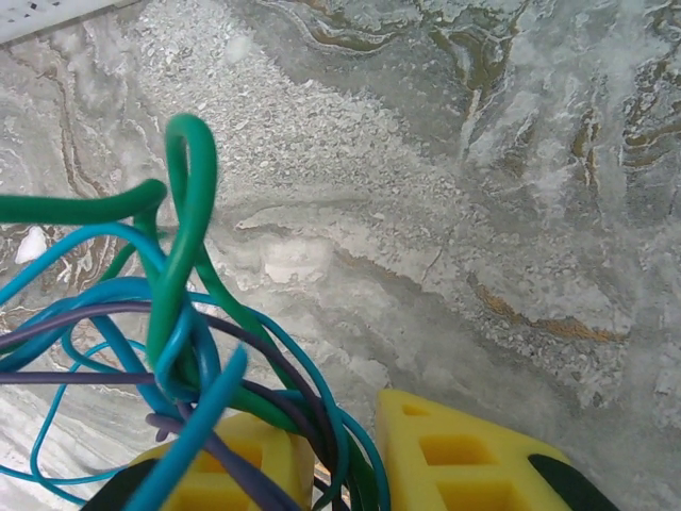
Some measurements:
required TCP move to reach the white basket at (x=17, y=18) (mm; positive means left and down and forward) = (152, -90, 152)
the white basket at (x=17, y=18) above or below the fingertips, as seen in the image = above
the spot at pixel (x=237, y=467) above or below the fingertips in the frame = below
